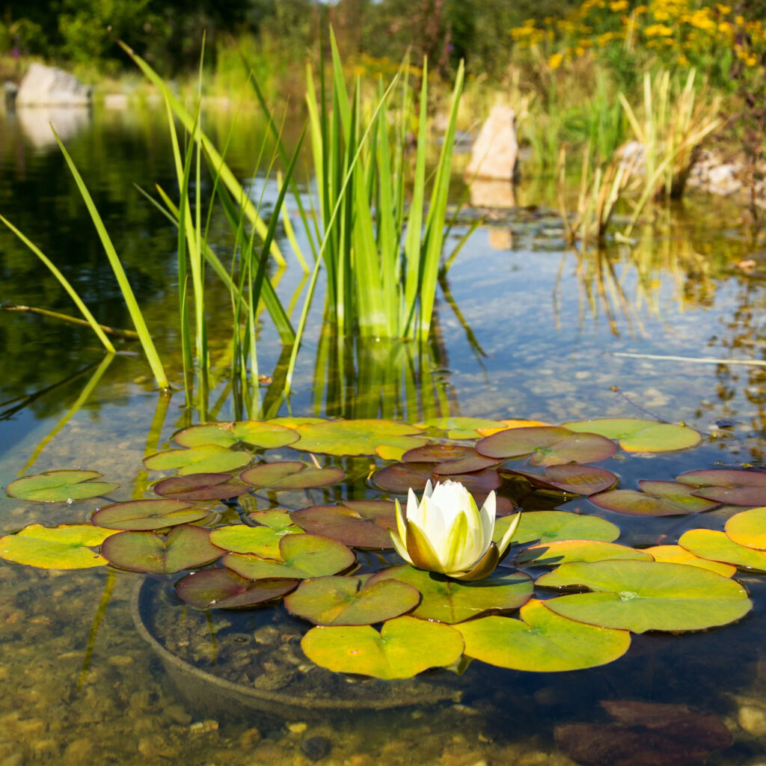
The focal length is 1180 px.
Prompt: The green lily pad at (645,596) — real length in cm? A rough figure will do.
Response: 18

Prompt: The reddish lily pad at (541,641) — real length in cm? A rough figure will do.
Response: 13

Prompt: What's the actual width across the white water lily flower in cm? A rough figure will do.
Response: 10

